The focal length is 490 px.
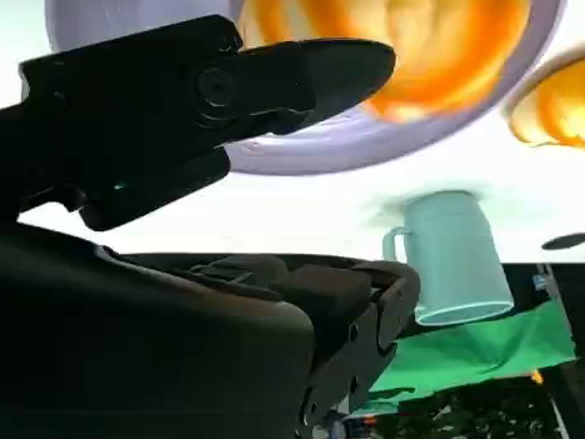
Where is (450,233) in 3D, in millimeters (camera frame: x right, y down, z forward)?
(125, 11, 382)

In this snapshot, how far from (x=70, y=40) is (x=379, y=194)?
0.825ft

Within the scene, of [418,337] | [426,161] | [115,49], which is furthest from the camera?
[418,337]

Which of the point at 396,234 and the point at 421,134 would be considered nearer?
the point at 421,134

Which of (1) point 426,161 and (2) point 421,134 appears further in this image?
(1) point 426,161

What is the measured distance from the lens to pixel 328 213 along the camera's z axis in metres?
0.415

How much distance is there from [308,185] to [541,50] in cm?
18.8

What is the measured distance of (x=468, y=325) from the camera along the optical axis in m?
0.964

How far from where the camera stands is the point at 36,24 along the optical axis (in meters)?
0.201

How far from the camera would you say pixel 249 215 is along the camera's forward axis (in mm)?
406

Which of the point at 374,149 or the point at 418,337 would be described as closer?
the point at 374,149

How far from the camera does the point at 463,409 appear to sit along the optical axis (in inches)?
161.92

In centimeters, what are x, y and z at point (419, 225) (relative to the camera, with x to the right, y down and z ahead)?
(10.4, 0.5, 39.6)

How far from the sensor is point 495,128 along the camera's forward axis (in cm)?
30.6

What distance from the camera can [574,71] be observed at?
0.243m

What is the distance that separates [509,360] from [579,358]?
1.318ft

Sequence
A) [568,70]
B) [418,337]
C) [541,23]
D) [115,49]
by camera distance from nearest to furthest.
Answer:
[115,49], [541,23], [568,70], [418,337]

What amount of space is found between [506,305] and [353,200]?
0.147 m

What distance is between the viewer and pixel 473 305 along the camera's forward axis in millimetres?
389

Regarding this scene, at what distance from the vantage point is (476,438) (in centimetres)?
403.8

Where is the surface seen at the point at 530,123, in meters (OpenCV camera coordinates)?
(0.138, -0.056, 0.274)

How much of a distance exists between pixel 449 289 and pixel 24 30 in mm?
311

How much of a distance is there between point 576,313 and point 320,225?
44.09 inches
